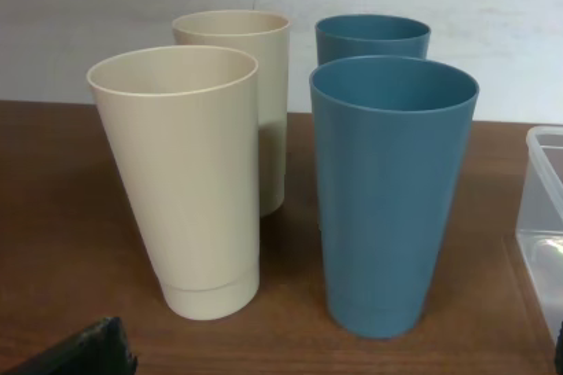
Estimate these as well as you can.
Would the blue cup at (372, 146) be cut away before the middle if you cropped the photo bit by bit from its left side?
No

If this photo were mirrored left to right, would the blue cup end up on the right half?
No

